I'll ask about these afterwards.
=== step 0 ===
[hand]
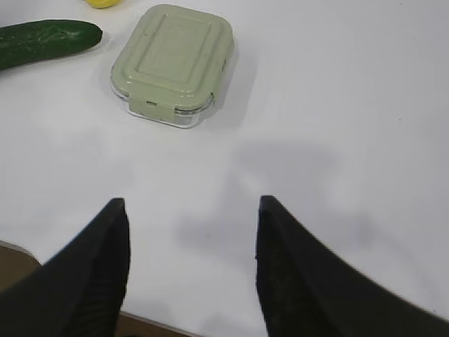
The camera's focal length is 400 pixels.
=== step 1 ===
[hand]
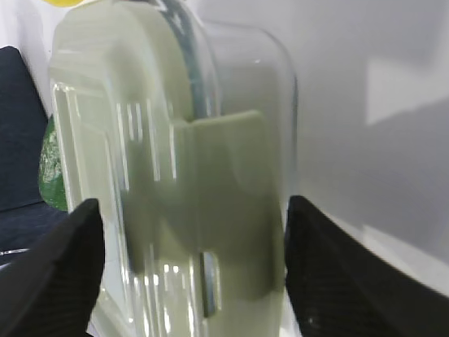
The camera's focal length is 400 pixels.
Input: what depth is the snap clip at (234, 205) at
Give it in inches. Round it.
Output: 4 in
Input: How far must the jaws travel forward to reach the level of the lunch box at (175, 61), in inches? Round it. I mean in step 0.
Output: 11 in
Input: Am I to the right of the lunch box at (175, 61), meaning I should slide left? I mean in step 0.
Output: yes
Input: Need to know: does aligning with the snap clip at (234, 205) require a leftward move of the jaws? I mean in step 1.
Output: no
